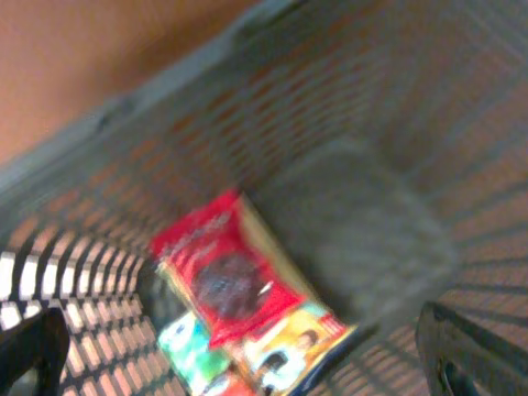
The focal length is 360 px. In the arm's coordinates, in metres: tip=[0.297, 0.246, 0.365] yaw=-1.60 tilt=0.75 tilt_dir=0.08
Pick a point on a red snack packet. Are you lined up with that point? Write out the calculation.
Red snack packet: pixel (242, 298)
Where the gripper would land if it went straight down: (271, 310)
Gap right in the image: about -0.031 m
Gap up in the image: about 0.012 m
Image right, in the arm's axes = (cos(yaw), sin(yaw)) = (cos(-1.60), sin(-1.60)) = (-0.029, -1.000)
Image up, in the arm's axes = (-sin(yaw), cos(yaw)) = (1.000, -0.029)
Move = gap right * image right + gap up * image up = -0.031 * (-0.029, -1.000) + 0.012 * (1.000, -0.029) = (0.013, 0.031) m
Target = tip + move = (0.297, 0.246) + (0.013, 0.031) = (0.310, 0.277) m
Distance to move = sqrt(0.013^2 + 0.031^2) = 0.034 m
Lined up (within 0.02 m)? 0.034 >= 0.02, so no
